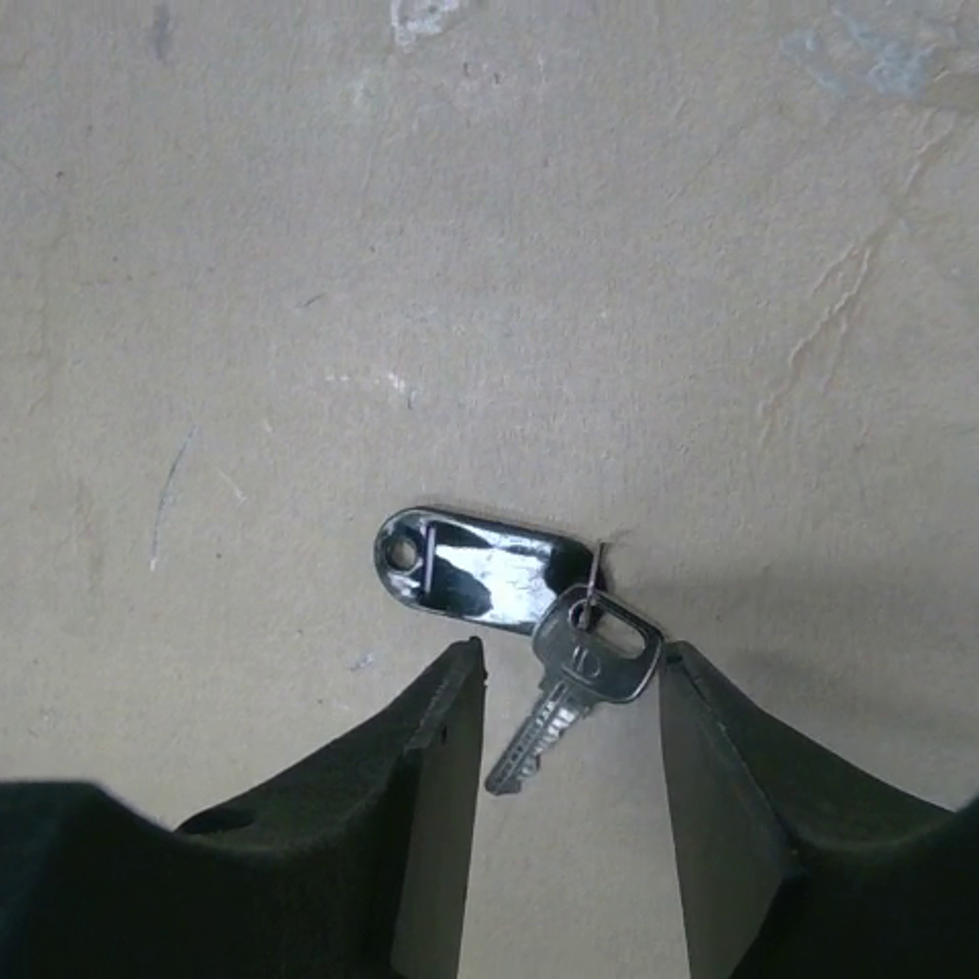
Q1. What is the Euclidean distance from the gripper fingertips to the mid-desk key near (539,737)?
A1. about 4.2 centimeters

